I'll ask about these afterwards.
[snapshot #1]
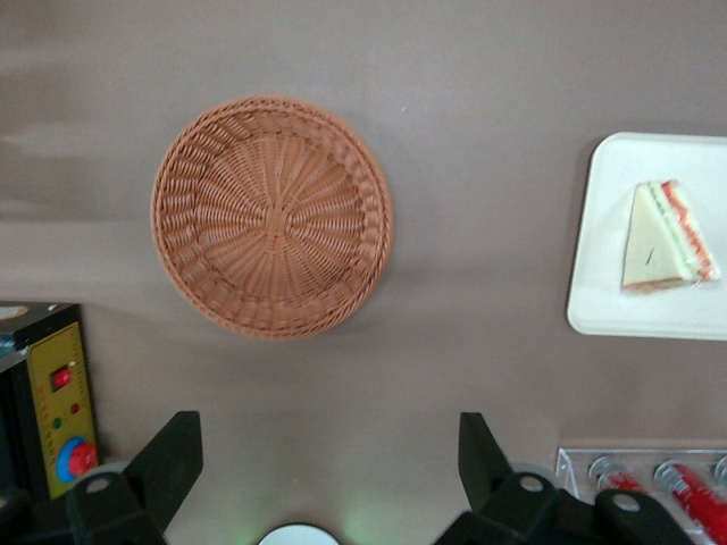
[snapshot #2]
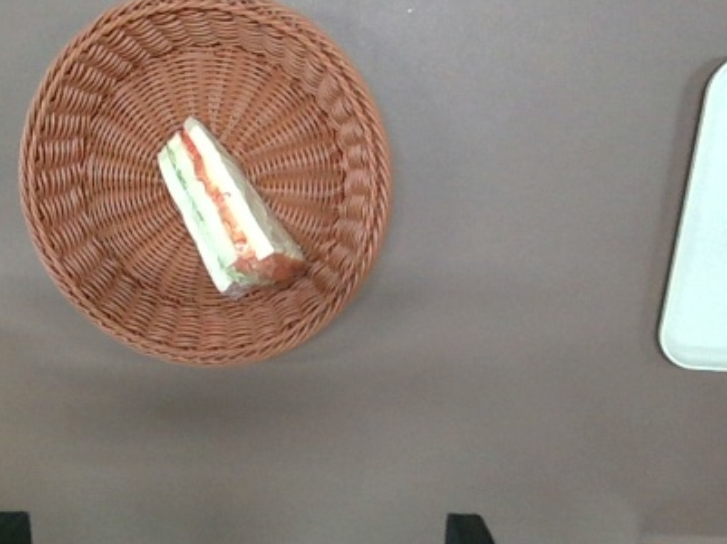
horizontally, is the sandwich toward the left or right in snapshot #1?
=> Right.
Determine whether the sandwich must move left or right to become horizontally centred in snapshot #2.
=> Right.
